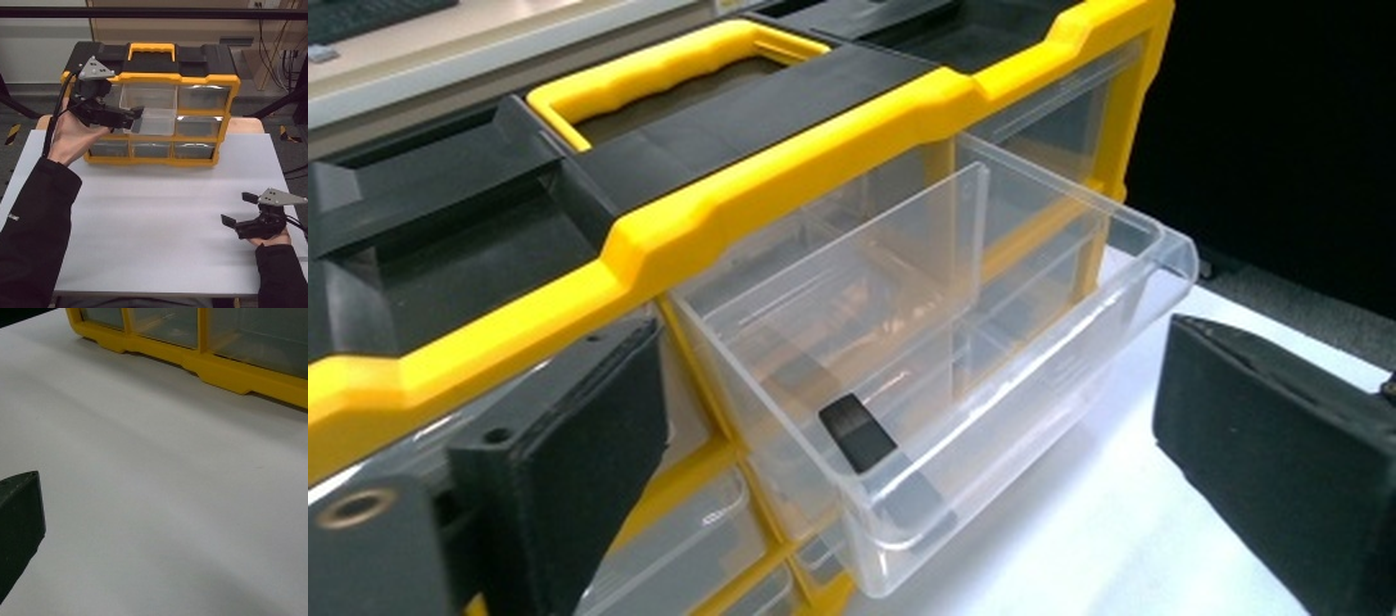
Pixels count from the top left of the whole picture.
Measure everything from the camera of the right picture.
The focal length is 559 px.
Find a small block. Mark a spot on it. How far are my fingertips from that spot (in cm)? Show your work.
Where the fingertips would meet: pixel (900, 345), depth ≈ 11.4 cm
Small block: pixel (858, 432), depth ≈ 20.1 cm
Forward = object depth - fingertip depth = 20.1 - 11.4 = 8.7 cm
Right of the fingertips ≈ -0.8 cm
Down from the fingertips ≈ 3.7 cm
Straight-line distance = √(forward² + right² + down²) = √(8.7² + (-0.8)² + 3.7²) = 9.5 cm
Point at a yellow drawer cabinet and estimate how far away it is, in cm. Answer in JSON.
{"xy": [729, 165], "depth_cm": 16.3}
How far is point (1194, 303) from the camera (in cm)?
51.9
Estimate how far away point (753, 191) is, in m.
0.159
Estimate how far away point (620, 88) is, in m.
0.239
